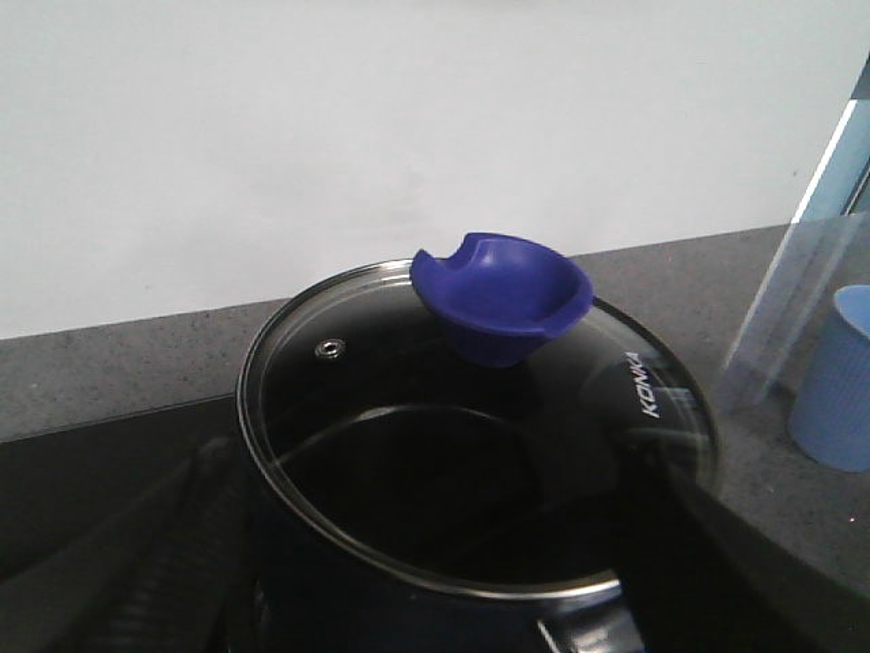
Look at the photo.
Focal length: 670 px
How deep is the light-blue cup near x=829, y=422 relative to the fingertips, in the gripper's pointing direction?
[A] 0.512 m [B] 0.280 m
[B]
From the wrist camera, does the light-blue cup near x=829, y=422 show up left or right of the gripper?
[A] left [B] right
[B]
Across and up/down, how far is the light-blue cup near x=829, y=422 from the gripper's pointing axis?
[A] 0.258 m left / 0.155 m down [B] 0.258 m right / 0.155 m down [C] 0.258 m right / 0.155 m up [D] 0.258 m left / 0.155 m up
[B]
